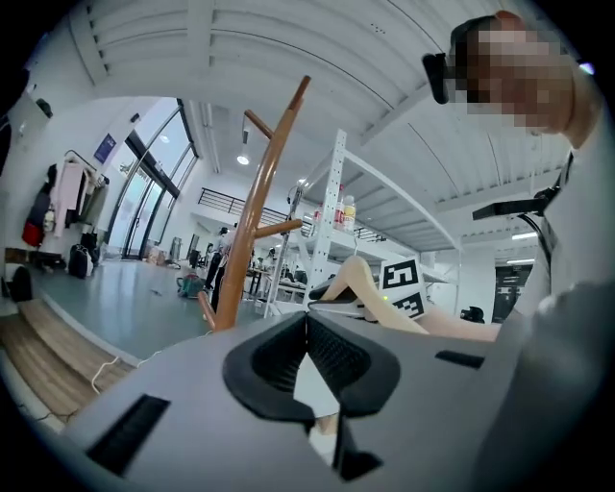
Input: How far is the brown pole at column 253, row 221 from me, looking through this camera?
Output: 22.2 cm
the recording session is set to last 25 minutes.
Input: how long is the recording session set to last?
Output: it's set to last 25 minutes.
Input: What's the depth of the spot at pixel column 186, row 192 in this frame?
Output: 447.0 cm
Input: Which one's nearer, the spot at pixel column 438, row 239 or the spot at pixel column 318, row 233?
Output: The spot at pixel column 318, row 233
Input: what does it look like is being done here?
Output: it looks like someone is using a gripper to handle a hanger near a coat stand.
Input: Which has the larger depth value, the spot at pixel column 265, row 333 or the spot at pixel column 373, row 218?
Output: The spot at pixel column 373, row 218
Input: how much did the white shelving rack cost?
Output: i can't tell the rack's price from a photo.
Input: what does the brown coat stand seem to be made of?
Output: wood, by the look of it
